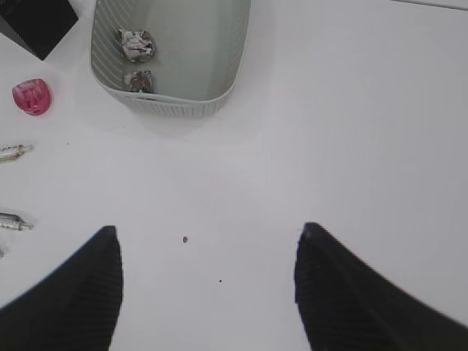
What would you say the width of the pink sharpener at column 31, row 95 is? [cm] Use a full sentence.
To grasp the pink sharpener at column 31, row 95, the gripper must open about 3.7 cm.
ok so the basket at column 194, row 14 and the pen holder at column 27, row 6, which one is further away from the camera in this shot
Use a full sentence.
As for the basket at column 194, row 14 and the pen holder at column 27, row 6, the farther away is the basket.
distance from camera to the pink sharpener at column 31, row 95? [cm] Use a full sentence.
The estimated depth of the pink sharpener at column 31, row 95 from the camera is 46.3 cm.
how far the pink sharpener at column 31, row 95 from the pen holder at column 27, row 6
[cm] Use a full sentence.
The distance of the pink sharpener at column 31, row 95 from the pen holder at column 27, row 6 is about 9.9 cm.
